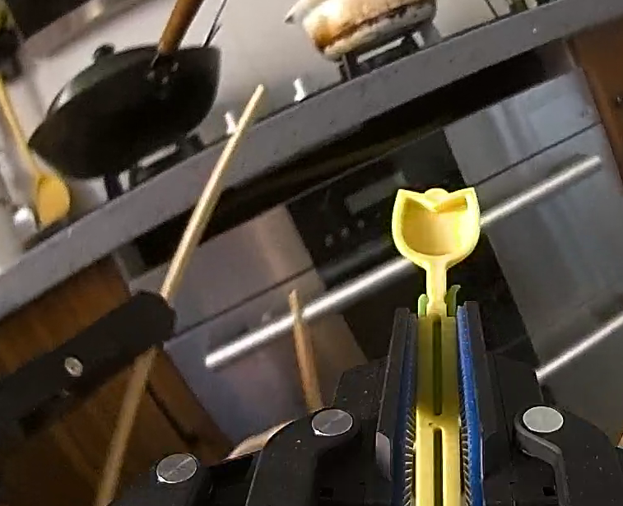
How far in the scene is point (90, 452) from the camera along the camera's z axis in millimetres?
580

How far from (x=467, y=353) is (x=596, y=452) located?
38 millimetres

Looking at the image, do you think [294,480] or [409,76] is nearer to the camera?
[294,480]

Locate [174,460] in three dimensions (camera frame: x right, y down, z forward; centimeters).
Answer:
(-2.4, 3.4, 7.8)

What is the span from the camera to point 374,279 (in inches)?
20.27

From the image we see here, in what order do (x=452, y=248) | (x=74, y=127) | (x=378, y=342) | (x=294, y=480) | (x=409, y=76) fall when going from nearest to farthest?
(x=294, y=480), (x=452, y=248), (x=409, y=76), (x=378, y=342), (x=74, y=127)

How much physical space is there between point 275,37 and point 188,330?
729mm

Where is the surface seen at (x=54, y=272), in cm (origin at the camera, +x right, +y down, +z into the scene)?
(-28.5, 2.8, 50.6)

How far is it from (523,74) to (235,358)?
49.2 cm

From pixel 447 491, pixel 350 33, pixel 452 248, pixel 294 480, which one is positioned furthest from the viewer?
pixel 350 33

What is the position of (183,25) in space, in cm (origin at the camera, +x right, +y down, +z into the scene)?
(-16.7, -26.3, 55.5)

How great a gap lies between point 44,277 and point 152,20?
739 millimetres

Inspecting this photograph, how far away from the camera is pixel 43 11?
90.4 cm

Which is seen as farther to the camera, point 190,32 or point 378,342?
point 190,32

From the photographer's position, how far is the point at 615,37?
0.52 metres

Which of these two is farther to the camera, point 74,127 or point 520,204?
point 74,127

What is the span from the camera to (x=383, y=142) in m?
0.58

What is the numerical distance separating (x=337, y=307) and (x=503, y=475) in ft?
1.47

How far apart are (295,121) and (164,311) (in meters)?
0.35

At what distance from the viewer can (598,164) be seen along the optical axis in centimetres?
50.0

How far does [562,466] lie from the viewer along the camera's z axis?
0.212ft

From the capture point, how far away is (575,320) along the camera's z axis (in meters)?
0.59

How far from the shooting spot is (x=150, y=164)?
79.8 centimetres
